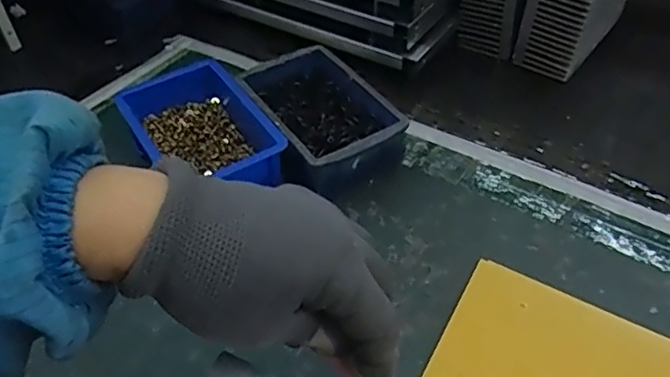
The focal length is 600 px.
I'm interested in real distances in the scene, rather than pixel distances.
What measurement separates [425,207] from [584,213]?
127 mm

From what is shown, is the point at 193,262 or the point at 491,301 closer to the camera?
the point at 193,262

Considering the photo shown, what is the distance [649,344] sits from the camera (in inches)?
15.54

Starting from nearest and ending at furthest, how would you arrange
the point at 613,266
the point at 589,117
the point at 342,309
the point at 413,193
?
1. the point at 342,309
2. the point at 613,266
3. the point at 413,193
4. the point at 589,117

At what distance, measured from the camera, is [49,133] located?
20.3 centimetres

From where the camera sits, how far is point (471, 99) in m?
0.60

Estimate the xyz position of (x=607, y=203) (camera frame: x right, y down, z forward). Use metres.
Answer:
(0.223, 0.013, 0.487)

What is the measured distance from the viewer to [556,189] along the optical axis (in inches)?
19.73

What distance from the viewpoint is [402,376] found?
380 millimetres

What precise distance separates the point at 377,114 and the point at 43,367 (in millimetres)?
314

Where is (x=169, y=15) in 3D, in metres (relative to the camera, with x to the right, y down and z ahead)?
(-0.192, -0.200, 0.689)

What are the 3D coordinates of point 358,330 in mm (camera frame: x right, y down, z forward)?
(10, 60, 252)

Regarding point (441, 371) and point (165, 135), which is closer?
point (441, 371)

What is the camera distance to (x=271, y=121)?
1.608ft

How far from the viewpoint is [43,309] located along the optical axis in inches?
7.46

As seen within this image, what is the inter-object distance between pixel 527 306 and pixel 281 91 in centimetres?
28.4

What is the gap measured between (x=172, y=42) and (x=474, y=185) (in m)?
0.39

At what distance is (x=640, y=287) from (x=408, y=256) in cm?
16.8

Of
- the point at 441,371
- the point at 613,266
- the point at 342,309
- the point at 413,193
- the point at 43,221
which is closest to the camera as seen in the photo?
the point at 43,221

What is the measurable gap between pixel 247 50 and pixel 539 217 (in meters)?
0.41

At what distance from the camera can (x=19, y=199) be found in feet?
0.61

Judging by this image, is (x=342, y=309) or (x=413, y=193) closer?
(x=342, y=309)

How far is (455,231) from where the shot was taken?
0.47m
